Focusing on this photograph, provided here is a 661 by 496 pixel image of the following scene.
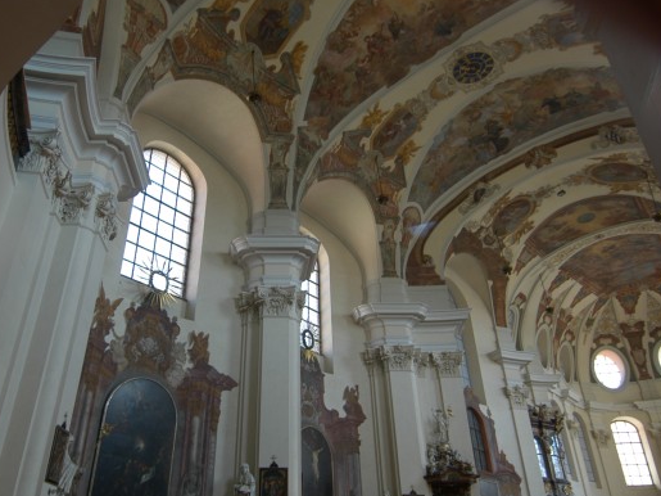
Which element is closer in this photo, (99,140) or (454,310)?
(99,140)

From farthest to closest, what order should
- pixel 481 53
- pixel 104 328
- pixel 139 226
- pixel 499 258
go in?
pixel 499 258, pixel 481 53, pixel 139 226, pixel 104 328

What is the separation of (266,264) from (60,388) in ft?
17.3

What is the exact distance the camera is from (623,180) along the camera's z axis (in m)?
17.0

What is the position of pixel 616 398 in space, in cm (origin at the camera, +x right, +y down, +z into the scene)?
(1113, 596, 2344)

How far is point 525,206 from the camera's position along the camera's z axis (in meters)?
17.3

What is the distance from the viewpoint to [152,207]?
34.2 ft

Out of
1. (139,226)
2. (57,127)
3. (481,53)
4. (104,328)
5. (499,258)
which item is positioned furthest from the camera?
(499,258)

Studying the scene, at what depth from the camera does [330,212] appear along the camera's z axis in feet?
47.7

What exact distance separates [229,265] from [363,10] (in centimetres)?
565

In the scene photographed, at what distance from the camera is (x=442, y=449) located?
12.2m

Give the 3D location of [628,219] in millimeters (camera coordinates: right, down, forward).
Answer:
(9200, -867, 18916)

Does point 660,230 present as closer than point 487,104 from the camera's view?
No

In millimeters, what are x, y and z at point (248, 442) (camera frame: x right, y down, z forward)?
(-1403, 3298, 9387)

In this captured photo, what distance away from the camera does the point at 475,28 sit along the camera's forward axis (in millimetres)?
12545

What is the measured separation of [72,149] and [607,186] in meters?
15.2

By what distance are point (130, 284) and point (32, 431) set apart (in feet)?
12.2

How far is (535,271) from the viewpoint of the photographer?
63.9 ft

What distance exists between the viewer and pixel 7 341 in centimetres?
550

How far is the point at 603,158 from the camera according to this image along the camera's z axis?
53.1 ft

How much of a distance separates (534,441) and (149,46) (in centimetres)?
1411

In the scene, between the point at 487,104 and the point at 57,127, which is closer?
the point at 57,127

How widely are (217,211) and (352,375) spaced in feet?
15.7
